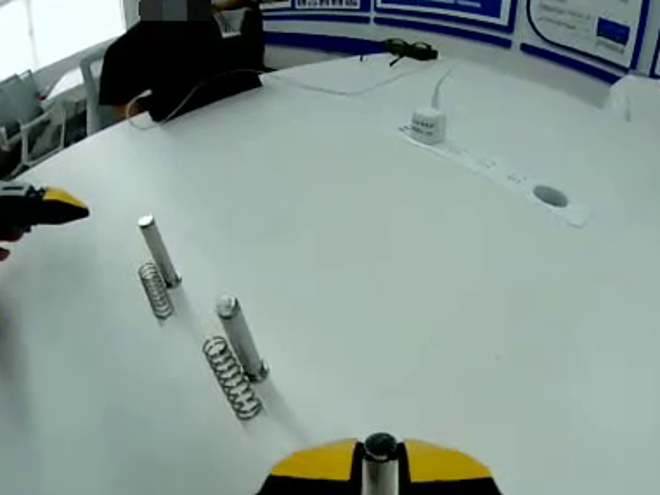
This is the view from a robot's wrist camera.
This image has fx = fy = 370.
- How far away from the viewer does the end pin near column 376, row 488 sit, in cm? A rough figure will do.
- approx. 12 centimeters
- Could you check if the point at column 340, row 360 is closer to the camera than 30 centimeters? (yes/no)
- yes
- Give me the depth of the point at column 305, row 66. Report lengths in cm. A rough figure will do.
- approx. 81 centimeters
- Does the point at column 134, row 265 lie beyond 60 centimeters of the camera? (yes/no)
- no
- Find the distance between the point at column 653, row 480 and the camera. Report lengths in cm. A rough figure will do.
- approx. 11 centimeters
